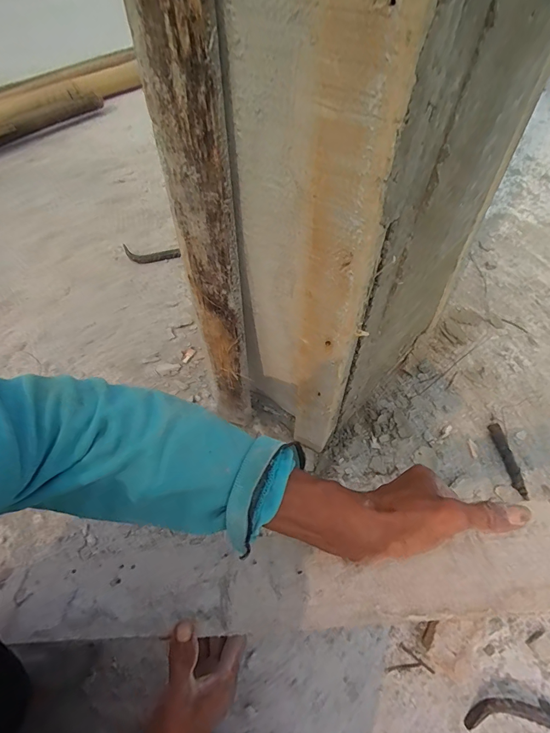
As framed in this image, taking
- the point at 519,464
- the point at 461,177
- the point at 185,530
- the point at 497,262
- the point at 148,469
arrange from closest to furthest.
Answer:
the point at 148,469 → the point at 185,530 → the point at 461,177 → the point at 519,464 → the point at 497,262

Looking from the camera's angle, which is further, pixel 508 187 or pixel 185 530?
pixel 508 187

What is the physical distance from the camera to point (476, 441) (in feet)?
2.210

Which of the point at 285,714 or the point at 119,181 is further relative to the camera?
the point at 119,181

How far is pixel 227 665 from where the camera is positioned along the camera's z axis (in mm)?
356

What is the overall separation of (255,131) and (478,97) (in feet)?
0.574

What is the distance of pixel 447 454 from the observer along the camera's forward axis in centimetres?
66.1

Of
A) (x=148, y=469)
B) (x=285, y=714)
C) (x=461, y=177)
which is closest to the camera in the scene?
(x=148, y=469)

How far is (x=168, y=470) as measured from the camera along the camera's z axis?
0.884 ft

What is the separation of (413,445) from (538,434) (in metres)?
0.230

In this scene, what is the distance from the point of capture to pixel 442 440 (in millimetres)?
675

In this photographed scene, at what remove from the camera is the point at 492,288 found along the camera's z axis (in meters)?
0.897

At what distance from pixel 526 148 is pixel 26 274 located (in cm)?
166.8

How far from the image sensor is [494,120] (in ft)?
1.207

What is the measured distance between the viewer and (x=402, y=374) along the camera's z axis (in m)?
0.748

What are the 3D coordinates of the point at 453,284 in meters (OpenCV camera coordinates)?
(0.425, -0.195, 0.895)

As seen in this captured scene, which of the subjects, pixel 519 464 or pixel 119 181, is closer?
pixel 519 464

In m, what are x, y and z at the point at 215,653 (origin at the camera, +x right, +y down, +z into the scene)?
(-0.060, 0.289, 0.378)

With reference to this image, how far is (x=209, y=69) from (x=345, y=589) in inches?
16.68

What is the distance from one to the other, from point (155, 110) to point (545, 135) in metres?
1.698

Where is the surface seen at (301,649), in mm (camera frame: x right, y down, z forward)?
(35, 384, 511)

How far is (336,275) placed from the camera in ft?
1.088

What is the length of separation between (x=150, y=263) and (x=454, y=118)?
0.854 m
